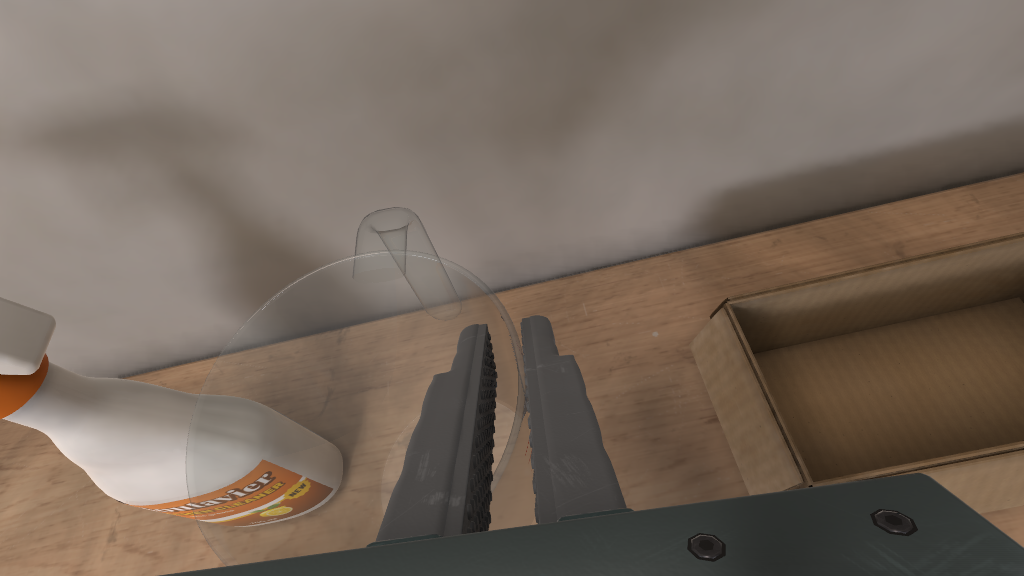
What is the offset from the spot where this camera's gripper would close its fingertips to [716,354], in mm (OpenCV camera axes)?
(127, 16, 102)

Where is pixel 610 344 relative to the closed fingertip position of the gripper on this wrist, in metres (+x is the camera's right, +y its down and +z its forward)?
(0.080, 0.021, 0.194)

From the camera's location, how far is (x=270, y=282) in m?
0.393

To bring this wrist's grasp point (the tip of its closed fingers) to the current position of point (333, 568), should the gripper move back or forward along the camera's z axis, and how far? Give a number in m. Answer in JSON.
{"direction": "back", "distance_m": 0.135}

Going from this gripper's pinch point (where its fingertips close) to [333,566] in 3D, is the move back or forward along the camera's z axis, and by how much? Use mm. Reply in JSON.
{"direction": "back", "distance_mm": 135}

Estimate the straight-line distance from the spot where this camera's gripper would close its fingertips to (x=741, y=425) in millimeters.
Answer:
165

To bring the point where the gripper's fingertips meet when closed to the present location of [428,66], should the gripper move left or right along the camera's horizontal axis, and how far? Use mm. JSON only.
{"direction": "left", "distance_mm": 43}

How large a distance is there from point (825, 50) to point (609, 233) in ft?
0.594

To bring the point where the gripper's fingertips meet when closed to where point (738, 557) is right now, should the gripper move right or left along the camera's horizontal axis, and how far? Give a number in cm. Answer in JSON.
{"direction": "right", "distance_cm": 3.0}

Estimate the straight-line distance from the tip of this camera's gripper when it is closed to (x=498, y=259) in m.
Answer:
0.212

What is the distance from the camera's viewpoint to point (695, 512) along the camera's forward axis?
0.071 m

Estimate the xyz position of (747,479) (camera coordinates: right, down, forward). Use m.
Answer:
(0.134, 0.109, 0.286)

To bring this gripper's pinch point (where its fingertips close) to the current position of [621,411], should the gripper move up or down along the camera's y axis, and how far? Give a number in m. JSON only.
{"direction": "down", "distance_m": 0.067}

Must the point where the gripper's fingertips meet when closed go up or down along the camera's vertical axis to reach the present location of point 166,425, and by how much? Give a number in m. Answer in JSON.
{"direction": "down", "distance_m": 0.046}

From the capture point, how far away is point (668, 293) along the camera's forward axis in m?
0.415

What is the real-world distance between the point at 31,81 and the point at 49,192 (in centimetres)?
7.9

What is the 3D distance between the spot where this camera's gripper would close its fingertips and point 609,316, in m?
0.222

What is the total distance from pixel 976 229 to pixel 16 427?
844 mm

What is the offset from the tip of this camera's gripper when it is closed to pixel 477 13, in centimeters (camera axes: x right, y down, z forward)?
(-1.6, -16.0, 4.0)

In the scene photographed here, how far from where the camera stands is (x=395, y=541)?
88 millimetres
